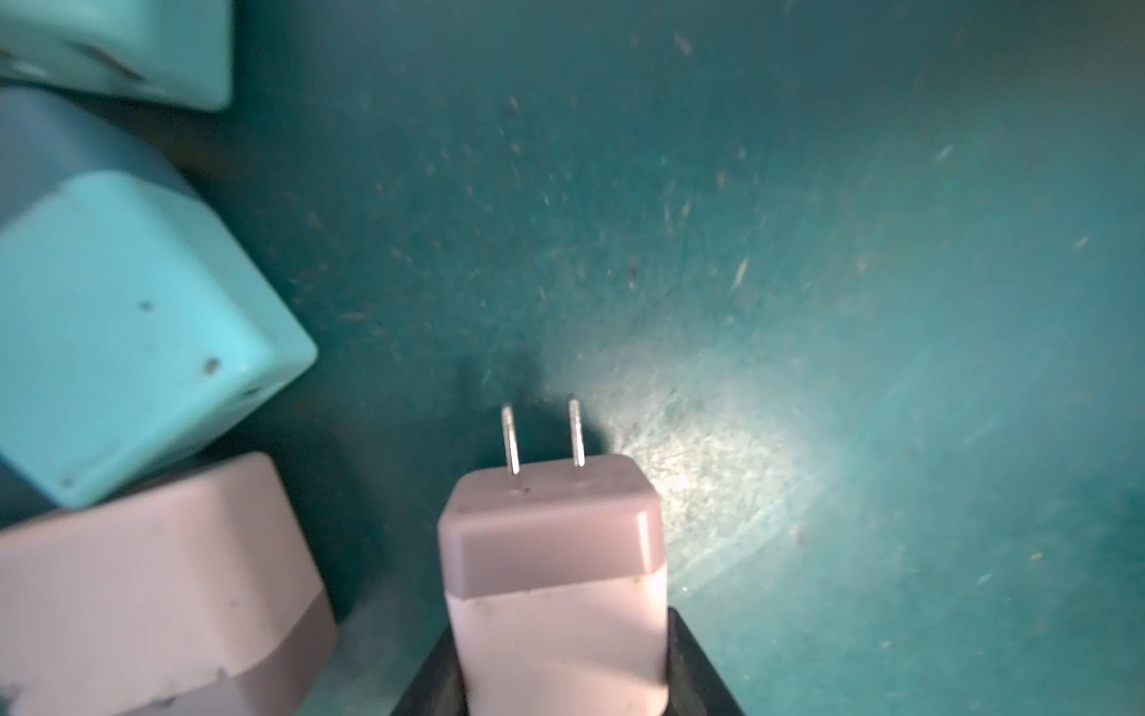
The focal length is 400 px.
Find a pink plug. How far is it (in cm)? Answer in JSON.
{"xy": [552, 545], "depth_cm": 7.1}
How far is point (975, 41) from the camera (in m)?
0.096
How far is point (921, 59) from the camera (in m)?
0.095
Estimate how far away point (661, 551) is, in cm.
7.4
